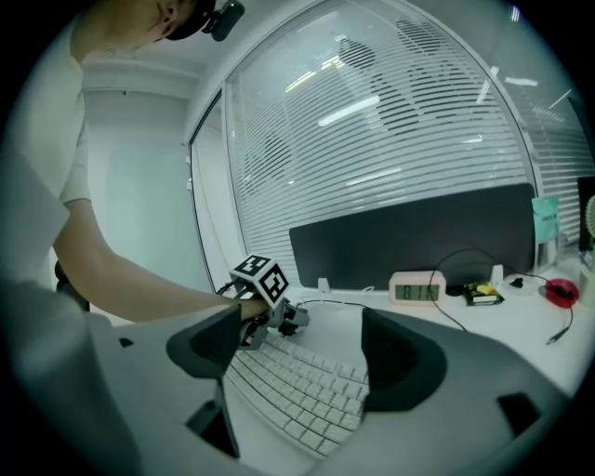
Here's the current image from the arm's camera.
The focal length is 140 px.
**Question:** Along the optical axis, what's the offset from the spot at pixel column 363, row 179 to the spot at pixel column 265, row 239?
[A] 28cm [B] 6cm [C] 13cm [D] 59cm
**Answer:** [A]

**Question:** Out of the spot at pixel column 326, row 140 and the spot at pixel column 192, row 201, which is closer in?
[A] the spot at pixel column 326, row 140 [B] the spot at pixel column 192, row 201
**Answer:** [A]

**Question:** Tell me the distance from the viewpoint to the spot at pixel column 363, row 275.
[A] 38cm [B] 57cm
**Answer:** [A]

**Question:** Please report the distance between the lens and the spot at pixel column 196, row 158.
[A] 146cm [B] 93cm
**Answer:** [A]

